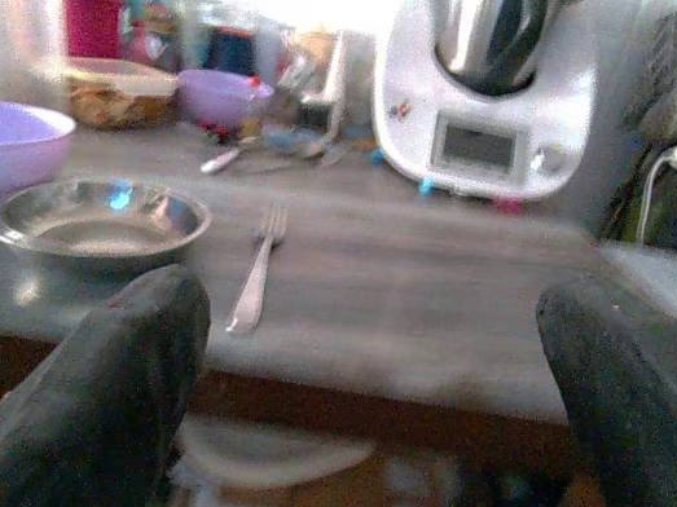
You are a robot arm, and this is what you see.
**Depth comparison between the fork at x=255, y=270 and the point at x=49, y=62: which is farther?**
point at x=49, y=62

**How far is the point at x=110, y=256 from me, looking through this camera, in mm? Digits only.**
310

**The steel bowl at x=99, y=219 is less than 820 millimeters from camera, true? Reply YES or NO.**
YES.

